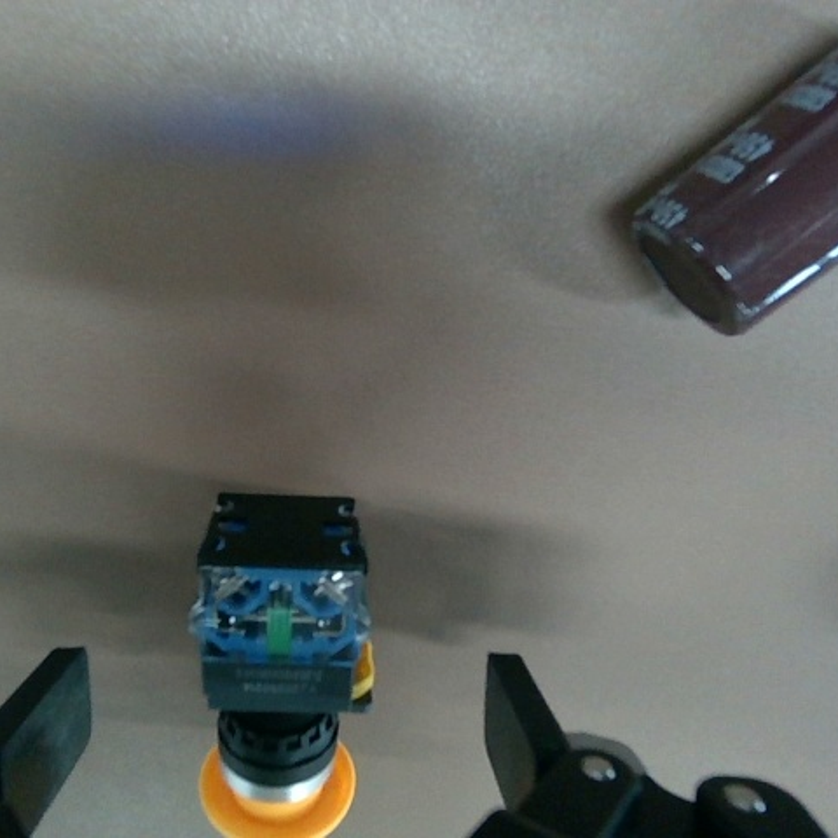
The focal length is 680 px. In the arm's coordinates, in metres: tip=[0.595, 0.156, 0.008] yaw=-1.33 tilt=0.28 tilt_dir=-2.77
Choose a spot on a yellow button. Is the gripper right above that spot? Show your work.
Yellow button: at (281, 622)
Going straight down, the gripper lands at: (293, 667)
Error right in the picture ≈ -0.002 m
Error up in the picture ≈ 0.027 m
Picture right, in the arm's axes = (cos(yaw), sin(yaw)) = (cos(-1.33), sin(-1.33)) = (0.238, -0.971)
Picture up, in the arm's axes = (-sin(yaw), cos(yaw)) = (0.971, 0.238)
Move = error right · picture right + error up · picture up = -0.002 · (0.238, -0.971) + 0.027 · (0.971, 0.238) = (0.026, 0.008) m
New position = tip + move = (0.595, 0.156) + (0.026, 0.008) = (0.621, 0.164) m
Length of the move = √(0.026² + 0.008²) = 0.027 m
Lined up (within 0.02 m)? 0.027 ≥ 0.02, so no
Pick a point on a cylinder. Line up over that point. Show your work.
Cylinder: at (770, 203)
Going straight down, the gripper lands at: (293, 667)
Error right in the picture ≈ 0.082 m
Error up in the picture ≈ 0.109 m
Picture right, in the arm's axes = (cos(yaw), sin(yaw)) = (cos(-1.33), sin(-1.33)) = (0.238, -0.971)
Picture up, in the arm's axes = (-sin(yaw), cos(yaw)) = (0.971, 0.238)
Move = error right · picture right + error up · picture up = 0.082 · (0.238, -0.971) + 0.109 · (0.971, 0.238) = (0.125, -0.054) m
New position = tip + move = (0.595, 0.156) + (0.125, -0.054) = (0.720, 0.102) m
Length of the move = √(0.125² + (-0.054)²) = 0.136 m
Lined up already (within 0.02 m)? 0.136 ≥ 0.02, so no
